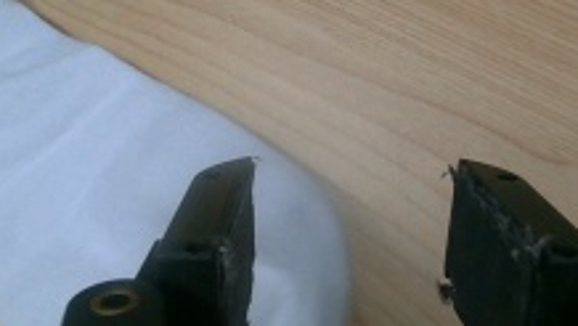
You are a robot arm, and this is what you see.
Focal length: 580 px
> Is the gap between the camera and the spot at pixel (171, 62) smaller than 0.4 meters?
Yes.
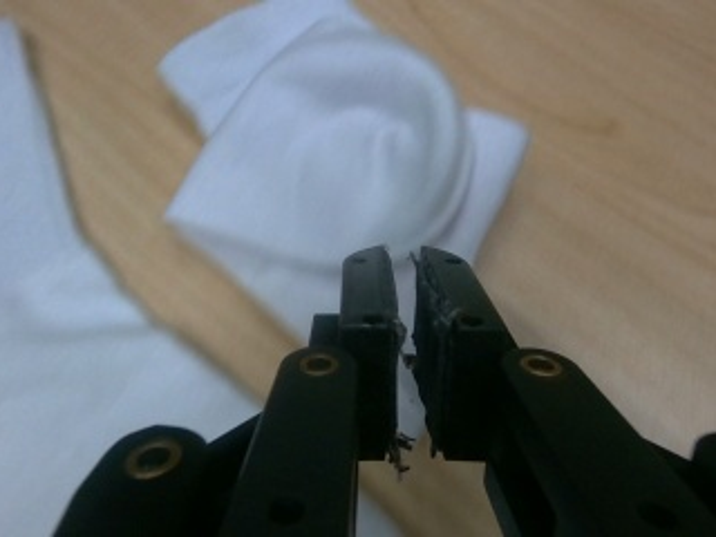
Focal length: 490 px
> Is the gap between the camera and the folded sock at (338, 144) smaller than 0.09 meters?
No.
